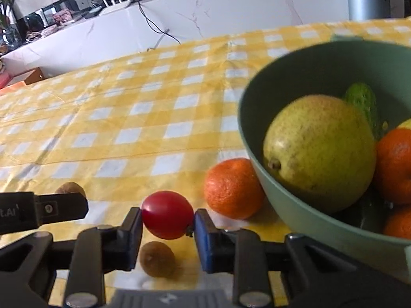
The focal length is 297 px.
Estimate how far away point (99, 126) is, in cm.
37.7
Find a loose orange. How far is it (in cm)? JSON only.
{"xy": [232, 188], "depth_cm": 18.8}
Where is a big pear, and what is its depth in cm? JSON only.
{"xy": [319, 147], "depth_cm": 11.9}
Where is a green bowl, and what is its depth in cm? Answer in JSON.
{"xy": [291, 65], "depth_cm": 21.6}
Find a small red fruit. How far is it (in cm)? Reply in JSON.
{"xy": [168, 214], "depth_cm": 12.9}
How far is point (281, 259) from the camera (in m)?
0.083
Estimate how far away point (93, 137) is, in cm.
36.0
